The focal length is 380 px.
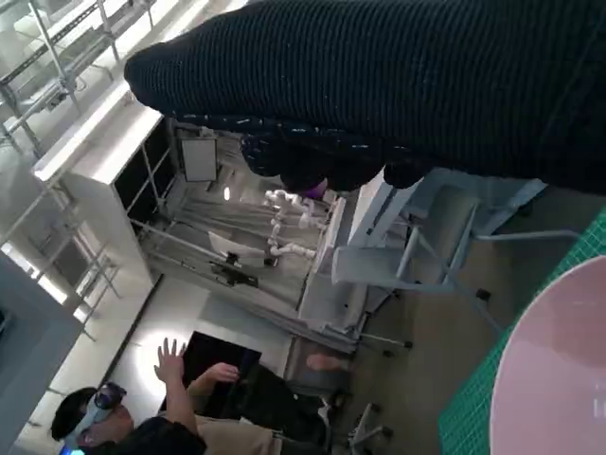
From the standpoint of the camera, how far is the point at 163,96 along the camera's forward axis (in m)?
0.09

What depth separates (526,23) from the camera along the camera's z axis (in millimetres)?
61

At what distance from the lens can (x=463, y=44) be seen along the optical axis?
2.60 inches

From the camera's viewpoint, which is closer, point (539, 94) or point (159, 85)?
point (539, 94)

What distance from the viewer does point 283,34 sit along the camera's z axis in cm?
7.9

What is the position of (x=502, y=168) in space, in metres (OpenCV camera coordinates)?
(0.037, -0.011, 0.071)

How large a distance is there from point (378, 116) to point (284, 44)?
25 mm

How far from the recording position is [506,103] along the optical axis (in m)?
0.07

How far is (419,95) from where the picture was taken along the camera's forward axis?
71mm

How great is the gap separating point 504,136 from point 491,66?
0.01 meters

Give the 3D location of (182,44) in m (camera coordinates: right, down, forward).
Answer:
(-0.028, -0.043, 0.089)

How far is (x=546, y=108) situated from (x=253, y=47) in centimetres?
5.7

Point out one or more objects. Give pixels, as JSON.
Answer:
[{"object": "person", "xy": [143, 427]}]

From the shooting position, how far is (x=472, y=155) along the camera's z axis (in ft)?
0.23

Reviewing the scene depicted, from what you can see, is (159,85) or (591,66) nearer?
(591,66)

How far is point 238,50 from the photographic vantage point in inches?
3.28

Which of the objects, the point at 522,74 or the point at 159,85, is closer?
the point at 522,74
